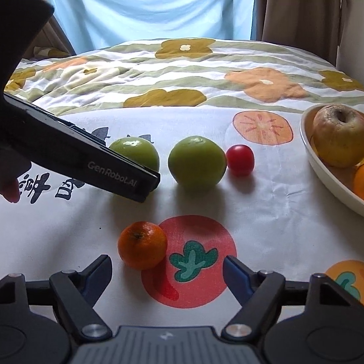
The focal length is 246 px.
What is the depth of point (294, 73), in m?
0.79
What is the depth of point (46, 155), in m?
0.12
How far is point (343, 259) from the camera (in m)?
0.18
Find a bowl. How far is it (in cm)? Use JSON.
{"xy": [327, 184], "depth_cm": 20.8}
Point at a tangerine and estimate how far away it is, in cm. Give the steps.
Pixel: (142, 244)
Edge pixels: (117, 246), (167, 246)
Size in pixels = 167 - 117 = 50 px
Real size ≈ 3.9 cm
Depth = focal length · real size / size in pixels = 246 · 3.9 / 50 = 19.2 cm
